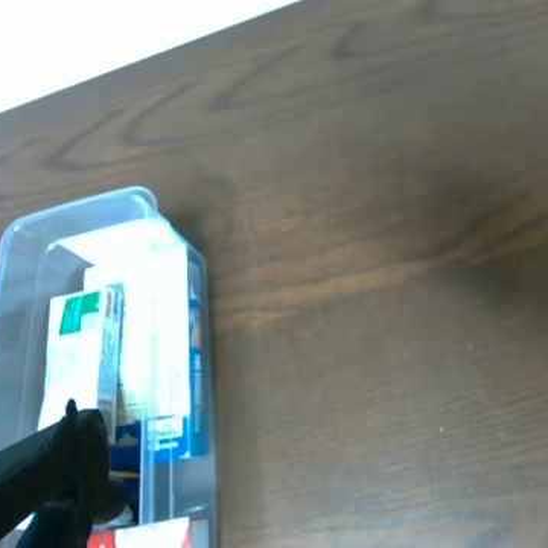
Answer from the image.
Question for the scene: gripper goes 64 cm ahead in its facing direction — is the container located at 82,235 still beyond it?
No
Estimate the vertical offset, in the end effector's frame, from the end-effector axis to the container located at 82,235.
The gripper should go 6.7 cm down.
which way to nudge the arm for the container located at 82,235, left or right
That's left.
